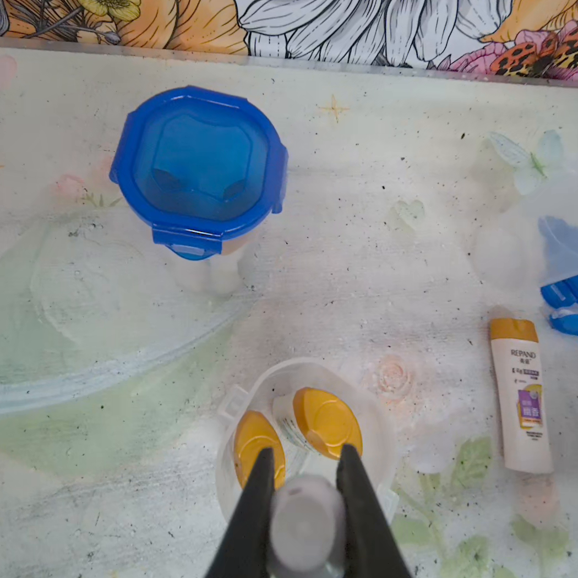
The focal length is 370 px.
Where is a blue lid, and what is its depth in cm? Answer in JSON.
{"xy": [200, 169], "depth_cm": 19.1}
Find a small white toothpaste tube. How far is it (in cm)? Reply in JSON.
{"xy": [305, 535], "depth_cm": 6.6}
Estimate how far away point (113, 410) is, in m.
0.27
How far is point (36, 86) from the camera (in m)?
0.34
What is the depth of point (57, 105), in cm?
34.4
